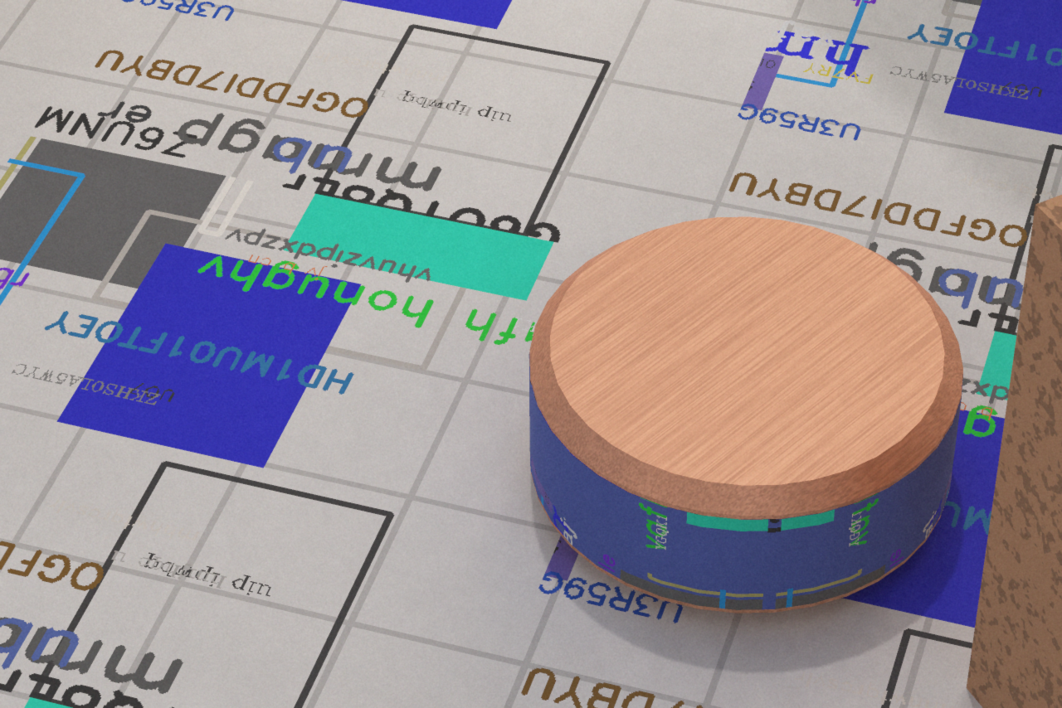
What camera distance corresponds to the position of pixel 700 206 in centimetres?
67.6

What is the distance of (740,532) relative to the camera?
56.6 centimetres

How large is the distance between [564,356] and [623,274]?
2.7 centimetres

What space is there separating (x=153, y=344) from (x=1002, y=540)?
0.198m

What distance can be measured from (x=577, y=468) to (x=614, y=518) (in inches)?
0.47

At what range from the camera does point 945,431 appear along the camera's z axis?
1.900 feet

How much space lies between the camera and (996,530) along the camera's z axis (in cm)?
54.1

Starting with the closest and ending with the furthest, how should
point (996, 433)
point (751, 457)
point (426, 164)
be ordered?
point (751, 457)
point (996, 433)
point (426, 164)

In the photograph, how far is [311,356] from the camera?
2.102 feet

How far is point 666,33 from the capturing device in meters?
0.722

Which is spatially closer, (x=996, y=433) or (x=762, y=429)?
(x=762, y=429)

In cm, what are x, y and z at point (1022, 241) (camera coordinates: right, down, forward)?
(10.8, -2.5, 66.7)

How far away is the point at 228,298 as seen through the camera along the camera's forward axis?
0.654 meters

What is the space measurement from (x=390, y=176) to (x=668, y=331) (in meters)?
0.113

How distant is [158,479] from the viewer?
0.614 m

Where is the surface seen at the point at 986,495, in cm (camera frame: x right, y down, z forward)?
(9.2, 2.9, 61.0)

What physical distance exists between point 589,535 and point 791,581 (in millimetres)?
40

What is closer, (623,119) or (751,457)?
(751,457)

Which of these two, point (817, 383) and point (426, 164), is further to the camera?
point (426, 164)

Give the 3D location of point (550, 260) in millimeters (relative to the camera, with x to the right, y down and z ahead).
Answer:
(4, -20, 663)

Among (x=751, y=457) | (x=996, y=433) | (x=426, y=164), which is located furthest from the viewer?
(x=426, y=164)

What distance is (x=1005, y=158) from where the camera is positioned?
2.256 feet
